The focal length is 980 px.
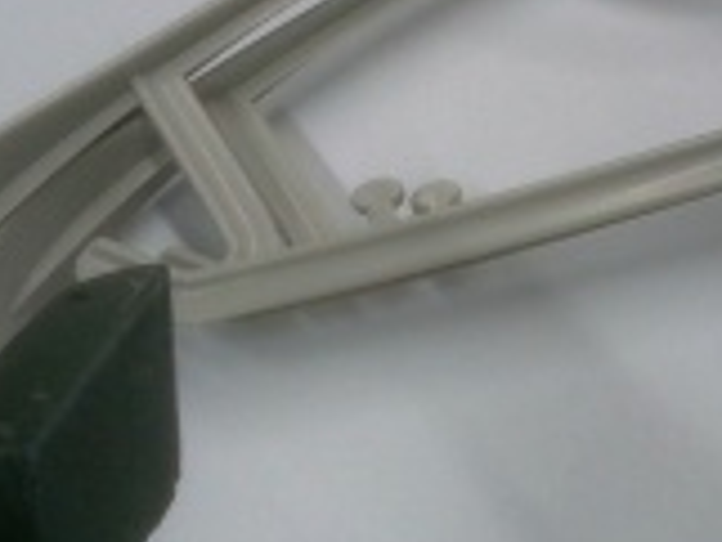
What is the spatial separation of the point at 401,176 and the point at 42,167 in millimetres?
74

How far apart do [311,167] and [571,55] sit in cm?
6.3

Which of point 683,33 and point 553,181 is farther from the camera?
point 683,33

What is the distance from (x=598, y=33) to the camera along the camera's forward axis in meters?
0.218

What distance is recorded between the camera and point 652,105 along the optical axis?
0.206 metres

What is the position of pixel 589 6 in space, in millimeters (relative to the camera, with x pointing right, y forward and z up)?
(53, 222, 61)

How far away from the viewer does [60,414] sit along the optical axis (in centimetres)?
7.3

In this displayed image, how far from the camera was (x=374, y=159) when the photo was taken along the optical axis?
216 millimetres

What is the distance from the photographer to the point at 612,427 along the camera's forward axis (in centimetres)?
17.6

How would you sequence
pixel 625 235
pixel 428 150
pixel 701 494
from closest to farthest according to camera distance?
pixel 701 494, pixel 625 235, pixel 428 150

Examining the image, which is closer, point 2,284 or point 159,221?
point 2,284

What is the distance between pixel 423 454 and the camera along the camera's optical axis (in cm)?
18.2

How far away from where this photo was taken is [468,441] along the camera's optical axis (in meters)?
0.182

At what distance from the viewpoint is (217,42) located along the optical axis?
20.8cm

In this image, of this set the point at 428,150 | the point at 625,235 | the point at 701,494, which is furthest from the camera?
the point at 428,150

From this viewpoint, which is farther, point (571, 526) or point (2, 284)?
point (2, 284)

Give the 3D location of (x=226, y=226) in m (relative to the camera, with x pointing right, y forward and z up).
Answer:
(-0.026, 0.191, 0.009)

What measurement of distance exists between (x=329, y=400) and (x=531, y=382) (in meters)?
0.039

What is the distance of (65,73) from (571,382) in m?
0.151

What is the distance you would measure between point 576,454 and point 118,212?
10.8 cm

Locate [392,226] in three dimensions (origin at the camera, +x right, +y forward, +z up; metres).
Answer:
(0.006, 0.180, 0.008)

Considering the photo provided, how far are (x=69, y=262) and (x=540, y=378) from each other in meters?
0.101

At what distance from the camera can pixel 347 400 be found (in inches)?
7.52
